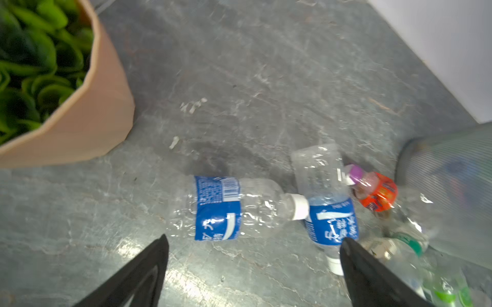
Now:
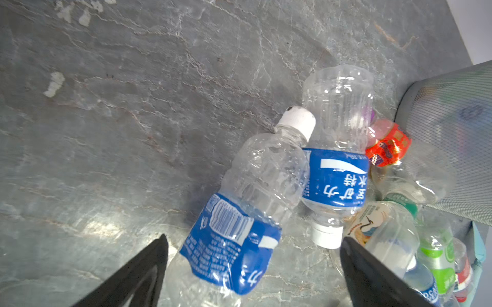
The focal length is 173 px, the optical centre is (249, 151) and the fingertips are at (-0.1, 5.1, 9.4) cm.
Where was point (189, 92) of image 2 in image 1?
[239, 147]
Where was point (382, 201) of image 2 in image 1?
[389, 238]
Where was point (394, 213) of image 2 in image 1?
[395, 249]
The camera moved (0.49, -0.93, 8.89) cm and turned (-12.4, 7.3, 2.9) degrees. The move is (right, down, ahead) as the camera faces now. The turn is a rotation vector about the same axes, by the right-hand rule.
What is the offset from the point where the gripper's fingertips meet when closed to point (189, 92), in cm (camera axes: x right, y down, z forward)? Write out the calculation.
Same point in image 1: (239, 147)
Lens distortion: small
With the camera's turn undone = (239, 147) rotated by (12.4, -7.3, -2.9) degrees = (215, 109)
Parallax in x = 215 - 189 = 26 px
Pixels from centre = 215 - 249 = -34 px
Depth = (focal length · move right - pixels from centre · move ahead) / parallax = (173 · 0.49 - (-34) · 8.89) / 26 = (84.77 - (-302.26)) / 26 = 387.03 / 26 = 14.9 cm
Right of the camera ≈ -5.1 cm
Down from the camera ≈ -4.7 cm
Offset = (right, down, depth) - fingertips = (-5.1, -4.7, 14.9) - (-0.1, 5.1, 9.4) = (-5.0, -9.8, 5.5) cm
Between the fingers? no
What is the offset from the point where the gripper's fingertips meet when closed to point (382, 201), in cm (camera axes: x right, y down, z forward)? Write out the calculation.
Same point in image 1: (389, 238)
Lens distortion: small
With the camera's turn undone = (389, 238) rotated by (12.4, -7.3, -2.9) degrees = (350, 185)
Parallax in x = 350 - 382 = -32 px
Pixels from centre = 350 - 249 = 101 px
Depth = (focal length · move right - pixels from centre · move ahead) / parallax = (173 · 0.49 - 101 · 8.89) / (-32) = (84.77 - 897.89) / (-32) = -813.12 / (-32) = 25.4 cm
Right of the camera ≈ 19.6 cm
Down from the camera ≈ 6.9 cm
Offset = (right, down, depth) - fingertips = (19.6, 6.9, 25.4) - (-0.1, 5.1, 9.4) = (19.7, 1.8, 16.0) cm
Between the fingers? no
